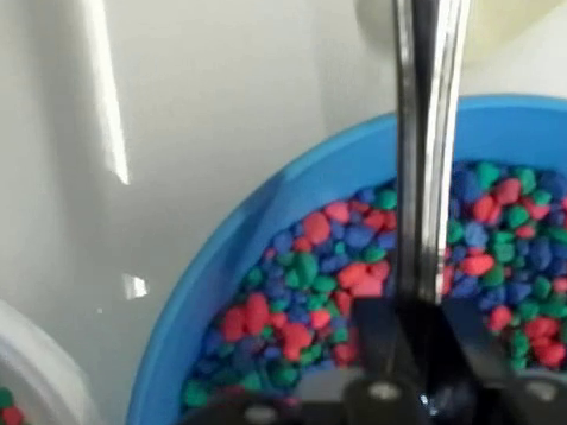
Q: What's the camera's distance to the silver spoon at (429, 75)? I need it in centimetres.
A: It's roughly 15.7 centimetres from the lens.
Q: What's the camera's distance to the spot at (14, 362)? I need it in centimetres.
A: It's roughly 19.8 centimetres from the lens.
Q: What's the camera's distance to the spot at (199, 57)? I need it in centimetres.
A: It's roughly 25.7 centimetres from the lens.
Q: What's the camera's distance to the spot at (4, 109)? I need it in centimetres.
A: It's roughly 24.8 centimetres from the lens.
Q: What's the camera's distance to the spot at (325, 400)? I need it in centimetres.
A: It's roughly 13.4 centimetres from the lens.
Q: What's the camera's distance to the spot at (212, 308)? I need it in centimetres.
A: It's roughly 20.9 centimetres from the lens.
